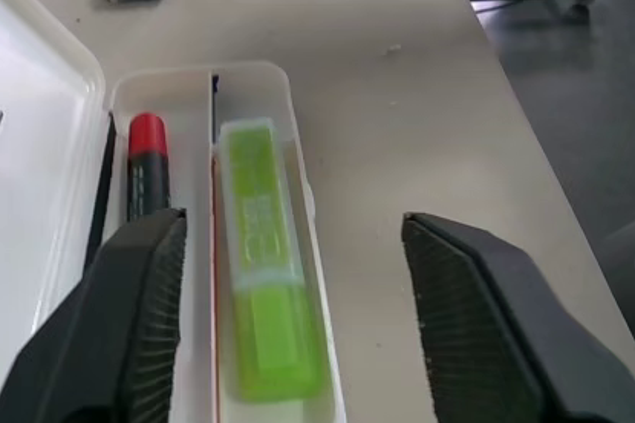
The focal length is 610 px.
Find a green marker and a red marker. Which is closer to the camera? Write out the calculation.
Green marker: at (276, 324), depth ≈ 19.1 cm
Red marker: at (147, 132), depth ≈ 25.8 cm
Comparison: 19.1 < 25.8
Answer: green marker
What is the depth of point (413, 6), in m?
0.348
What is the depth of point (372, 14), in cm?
34.5
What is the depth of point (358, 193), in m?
0.251
